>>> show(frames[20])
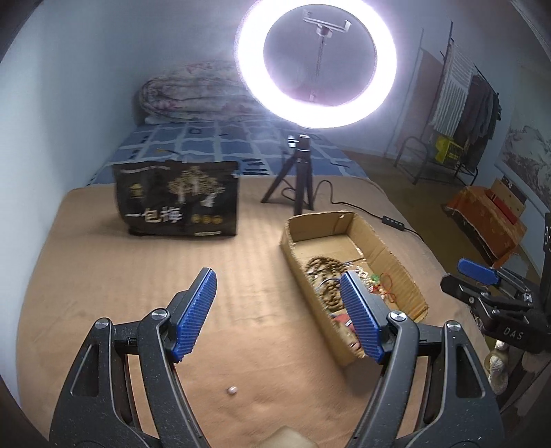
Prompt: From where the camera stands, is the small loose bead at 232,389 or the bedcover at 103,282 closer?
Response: the small loose bead

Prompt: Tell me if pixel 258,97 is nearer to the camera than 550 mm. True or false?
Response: true

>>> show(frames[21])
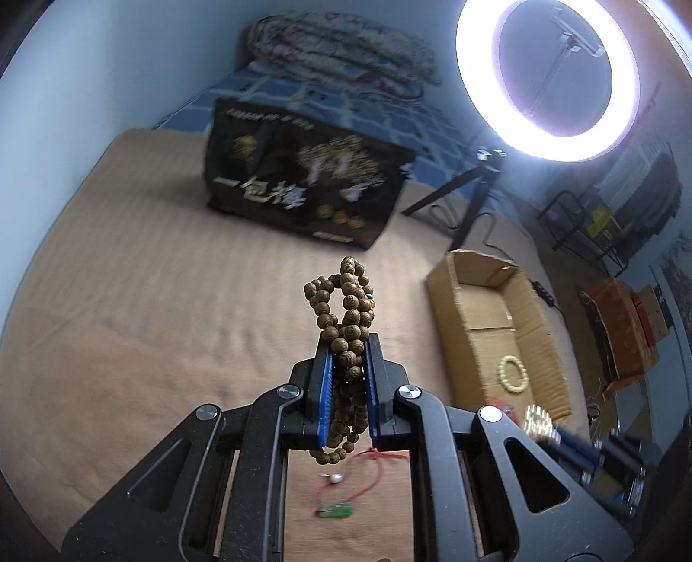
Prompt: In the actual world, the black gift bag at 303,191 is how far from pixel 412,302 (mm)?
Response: 192 mm

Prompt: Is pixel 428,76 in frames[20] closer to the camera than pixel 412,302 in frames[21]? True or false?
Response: false

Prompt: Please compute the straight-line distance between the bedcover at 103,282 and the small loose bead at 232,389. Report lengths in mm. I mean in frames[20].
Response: 268 mm

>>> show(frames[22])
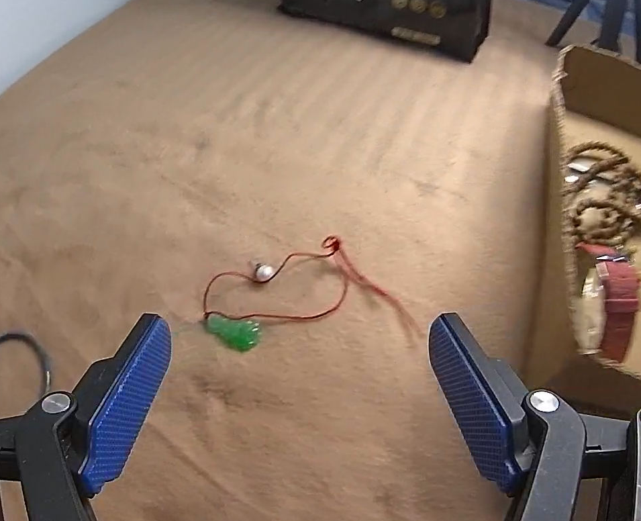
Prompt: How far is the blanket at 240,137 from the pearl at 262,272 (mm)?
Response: 119 mm

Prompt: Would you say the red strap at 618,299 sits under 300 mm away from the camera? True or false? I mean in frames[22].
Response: true

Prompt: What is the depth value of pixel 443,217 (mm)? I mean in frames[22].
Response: 241 mm

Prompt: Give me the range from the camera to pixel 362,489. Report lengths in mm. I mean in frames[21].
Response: 184 mm

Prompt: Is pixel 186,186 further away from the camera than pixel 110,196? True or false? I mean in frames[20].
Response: false

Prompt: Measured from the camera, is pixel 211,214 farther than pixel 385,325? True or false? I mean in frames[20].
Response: true

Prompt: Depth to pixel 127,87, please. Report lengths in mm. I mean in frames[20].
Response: 641 mm

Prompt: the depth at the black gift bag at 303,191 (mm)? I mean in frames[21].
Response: 293 mm

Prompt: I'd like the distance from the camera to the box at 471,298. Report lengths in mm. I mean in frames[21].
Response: 365 mm

